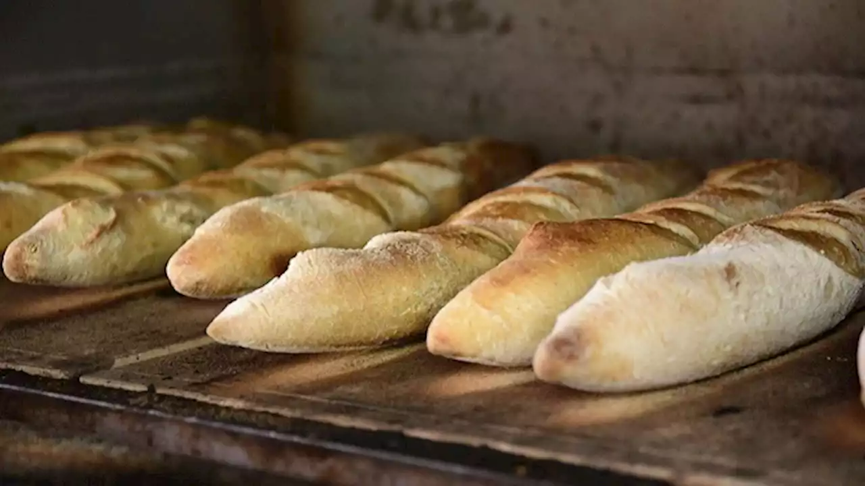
From the baguette located at (429, 258) to the spot at (144, 370) it is 0.23 m.
In camera coordinates, the baguette located at (429, 258) has a depth of 1.37 m.
Checking the spot at (743, 319) against the spot at (155, 212), the farther from the camera turns out to be the spot at (155, 212).
